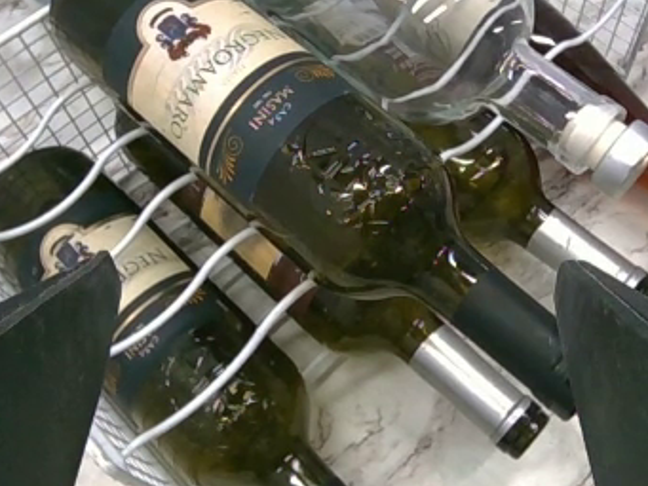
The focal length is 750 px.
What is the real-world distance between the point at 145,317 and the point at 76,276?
22.9 cm

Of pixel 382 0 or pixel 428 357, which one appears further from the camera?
pixel 428 357

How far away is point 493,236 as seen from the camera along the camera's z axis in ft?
1.345

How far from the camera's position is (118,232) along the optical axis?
15.22 inches

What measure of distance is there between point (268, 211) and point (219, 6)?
96 mm

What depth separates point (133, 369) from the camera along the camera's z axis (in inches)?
13.90

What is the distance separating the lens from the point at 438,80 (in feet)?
1.036

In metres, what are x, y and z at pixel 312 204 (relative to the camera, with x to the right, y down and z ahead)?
(-0.004, -0.016, 0.290)

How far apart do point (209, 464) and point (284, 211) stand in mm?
133

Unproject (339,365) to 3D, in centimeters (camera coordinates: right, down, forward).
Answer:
(0.9, 6.8, 42.9)

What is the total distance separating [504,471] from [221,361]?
162 millimetres

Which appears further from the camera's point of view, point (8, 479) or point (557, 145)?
point (557, 145)

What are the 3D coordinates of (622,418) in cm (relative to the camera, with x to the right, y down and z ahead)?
(4.5, 2.7, 11.3)

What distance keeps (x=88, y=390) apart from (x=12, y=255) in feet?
0.931

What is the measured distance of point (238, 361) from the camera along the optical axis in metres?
0.323

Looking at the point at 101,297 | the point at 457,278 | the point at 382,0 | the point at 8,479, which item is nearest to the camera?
the point at 8,479

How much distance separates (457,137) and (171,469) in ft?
0.690

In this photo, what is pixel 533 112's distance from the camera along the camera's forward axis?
311mm

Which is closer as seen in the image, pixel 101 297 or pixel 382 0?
pixel 101 297

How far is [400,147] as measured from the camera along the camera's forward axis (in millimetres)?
294

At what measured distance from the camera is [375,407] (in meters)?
0.417

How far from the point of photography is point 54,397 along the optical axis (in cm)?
12.4

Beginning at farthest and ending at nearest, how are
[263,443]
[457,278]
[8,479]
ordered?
1. [263,443]
2. [457,278]
3. [8,479]
